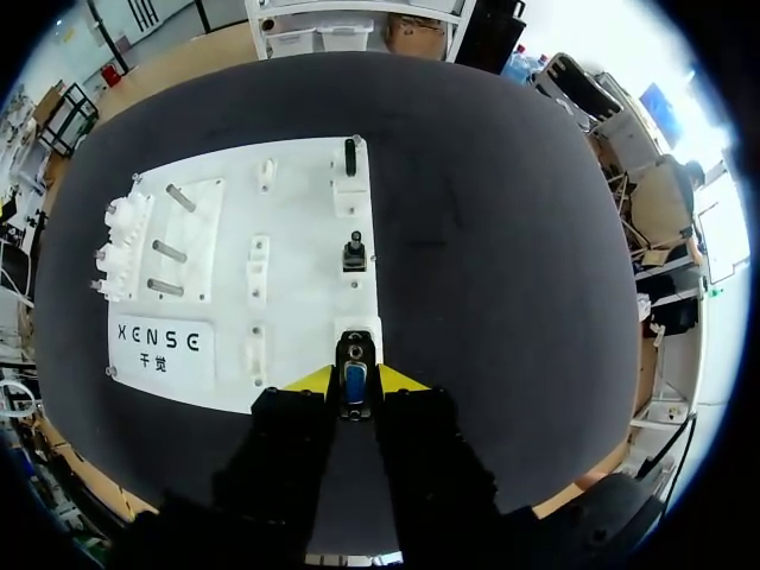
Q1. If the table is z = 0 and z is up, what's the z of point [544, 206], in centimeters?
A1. Point [544, 206] is 0.0 centimetres above the table.

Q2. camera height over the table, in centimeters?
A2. The lens's height over the table is 19.9 centimetres.

